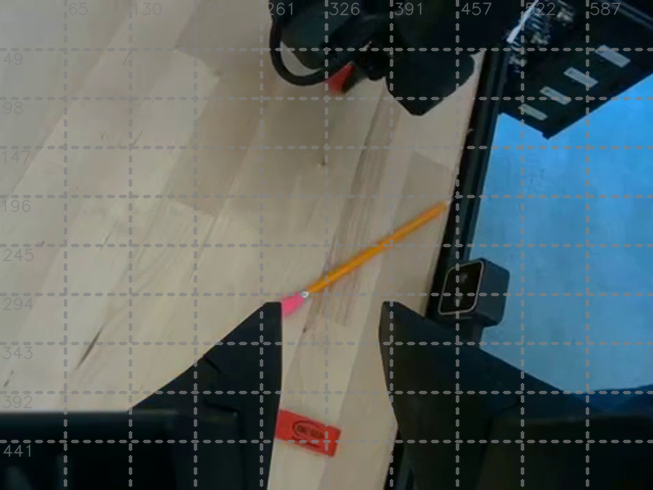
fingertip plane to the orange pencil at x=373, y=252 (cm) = 25
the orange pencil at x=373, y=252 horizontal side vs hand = right
